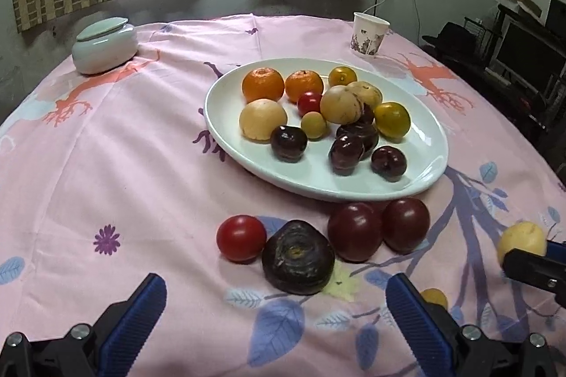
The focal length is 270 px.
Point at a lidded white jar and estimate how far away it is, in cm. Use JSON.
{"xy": [105, 46], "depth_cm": 35.9}
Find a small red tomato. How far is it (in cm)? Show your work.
Location: (241, 237)
Edge pixels: (216, 239), (266, 239)
Size in pixels = 266 − 216 = 50 px
True size ≈ 3.2 cm
Depth = focal length × true size / size in pixels = 270 × 3.2 / 50 = 17.3 cm
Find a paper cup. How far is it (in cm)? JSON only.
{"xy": [368, 34], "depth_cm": 42.2}
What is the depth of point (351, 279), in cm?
17.5
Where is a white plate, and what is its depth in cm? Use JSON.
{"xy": [430, 182], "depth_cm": 19.7}
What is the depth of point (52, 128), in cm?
27.2
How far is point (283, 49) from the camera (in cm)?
45.4
